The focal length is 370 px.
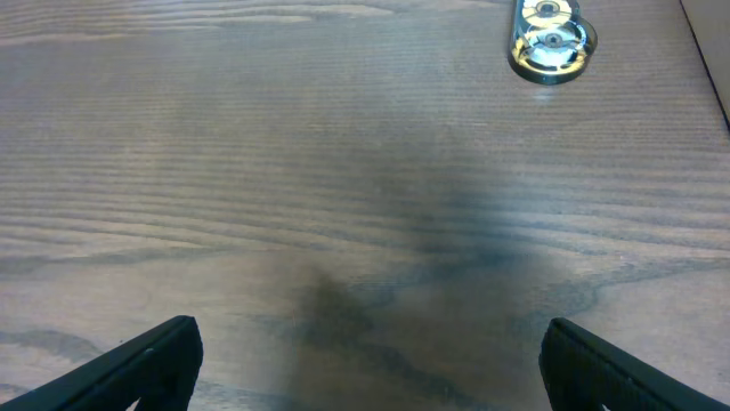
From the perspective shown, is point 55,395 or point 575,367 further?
point 575,367

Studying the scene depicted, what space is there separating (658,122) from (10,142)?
0.414m

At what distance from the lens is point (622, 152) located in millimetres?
191

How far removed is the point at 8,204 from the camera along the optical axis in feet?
0.769

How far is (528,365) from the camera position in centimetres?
15.4

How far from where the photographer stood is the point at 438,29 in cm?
25.0

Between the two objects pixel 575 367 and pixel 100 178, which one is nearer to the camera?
pixel 575 367

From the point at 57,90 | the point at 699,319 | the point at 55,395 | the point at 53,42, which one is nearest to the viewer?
the point at 55,395

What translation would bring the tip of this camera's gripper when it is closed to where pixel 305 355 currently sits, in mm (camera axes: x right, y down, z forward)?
(-28, 34, 73)

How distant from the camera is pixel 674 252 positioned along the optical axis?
16.6 centimetres

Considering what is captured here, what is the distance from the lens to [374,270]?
0.182 meters

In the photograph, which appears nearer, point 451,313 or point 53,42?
point 451,313

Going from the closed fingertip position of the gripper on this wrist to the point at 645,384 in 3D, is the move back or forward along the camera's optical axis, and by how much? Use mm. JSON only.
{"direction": "back", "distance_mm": 34}

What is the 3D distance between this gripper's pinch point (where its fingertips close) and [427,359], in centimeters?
7.8

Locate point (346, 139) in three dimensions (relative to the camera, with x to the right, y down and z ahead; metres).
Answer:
(-0.013, -0.039, 0.219)

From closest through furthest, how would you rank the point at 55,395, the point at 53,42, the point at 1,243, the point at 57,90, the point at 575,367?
the point at 55,395 → the point at 575,367 → the point at 1,243 → the point at 57,90 → the point at 53,42

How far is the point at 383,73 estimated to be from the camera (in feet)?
0.784

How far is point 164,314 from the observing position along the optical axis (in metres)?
0.187

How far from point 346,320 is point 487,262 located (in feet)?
0.237

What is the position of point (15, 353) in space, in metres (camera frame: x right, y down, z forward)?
(-0.181, 0.076, 0.189)

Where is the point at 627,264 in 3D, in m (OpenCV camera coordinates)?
(0.118, 0.026, 0.166)

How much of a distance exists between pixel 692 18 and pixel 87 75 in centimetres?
41.7

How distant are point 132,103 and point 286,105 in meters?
0.117

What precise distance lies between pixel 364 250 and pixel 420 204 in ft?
0.124

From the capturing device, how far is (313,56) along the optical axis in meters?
0.255

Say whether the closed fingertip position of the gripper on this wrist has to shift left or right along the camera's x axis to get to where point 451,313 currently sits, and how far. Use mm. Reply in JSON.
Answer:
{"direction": "right", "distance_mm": 38}

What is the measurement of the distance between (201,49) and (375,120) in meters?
0.156
